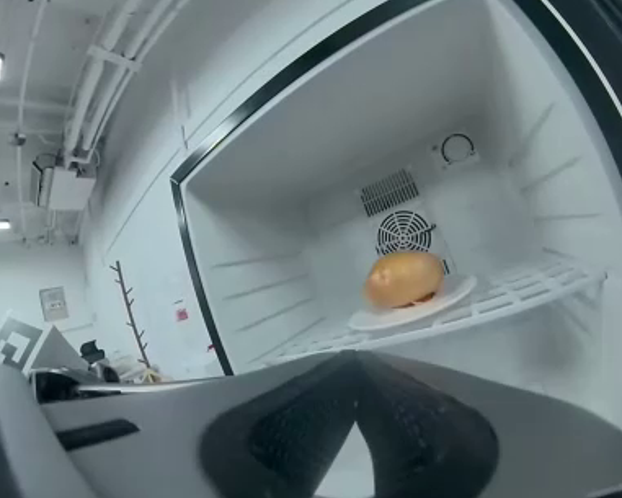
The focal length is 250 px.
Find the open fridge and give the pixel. (319, 186)
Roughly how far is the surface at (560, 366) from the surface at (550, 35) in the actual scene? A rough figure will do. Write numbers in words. Thirty-eight centimetres.
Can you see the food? Yes.
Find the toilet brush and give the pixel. Not in frame.
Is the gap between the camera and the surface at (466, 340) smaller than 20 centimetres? No.
